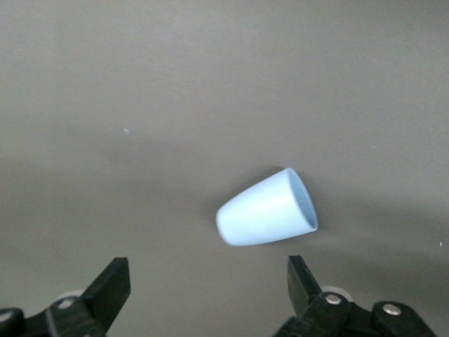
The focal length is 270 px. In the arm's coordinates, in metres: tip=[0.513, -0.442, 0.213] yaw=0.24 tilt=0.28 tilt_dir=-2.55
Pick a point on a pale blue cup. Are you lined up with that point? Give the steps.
Pale blue cup: pixel (273, 210)
Where the gripper would land: (253, 201)
Error right in the image ≈ 0.025 m
Error up in the image ≈ -0.005 m
Image right, in the arm's axes = (cos(yaw), sin(yaw)) = (cos(0.24), sin(0.24)) = (0.971, 0.238)
Image up, in the arm's axes = (-sin(yaw), cos(yaw)) = (-0.238, 0.971)
Move = error right × image right + error up × image up = 0.025 × (0.971, 0.238) + (-0.005) × (-0.238, 0.971) = (0.025, 0.001) m
Goal = tip + move = (0.513, -0.442) + (0.025, 0.001) = (0.538, -0.441) m
Distance to move = √(0.025² + 0.001²) = 0.025 m
Lined up (within 0.02 m)? 0.025 ≥ 0.02, so no
